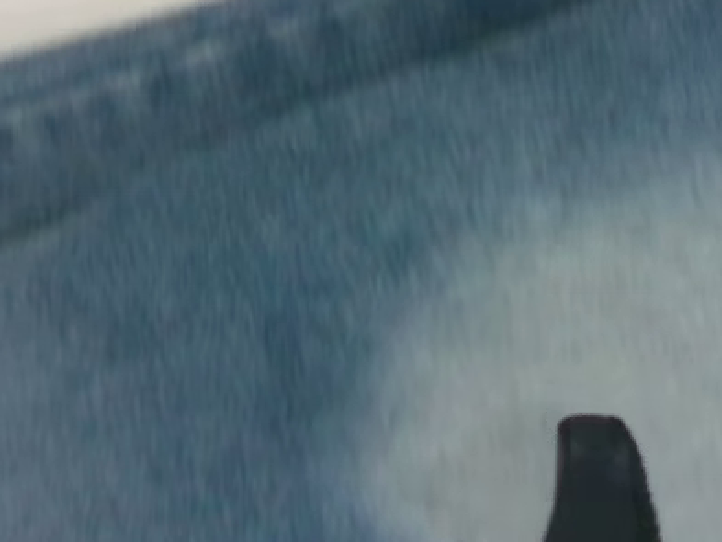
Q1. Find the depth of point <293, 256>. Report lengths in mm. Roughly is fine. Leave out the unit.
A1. 239

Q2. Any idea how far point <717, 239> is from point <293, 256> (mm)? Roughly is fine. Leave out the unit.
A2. 89

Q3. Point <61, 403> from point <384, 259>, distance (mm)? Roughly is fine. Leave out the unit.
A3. 76

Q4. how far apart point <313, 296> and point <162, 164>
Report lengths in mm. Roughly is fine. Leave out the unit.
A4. 43

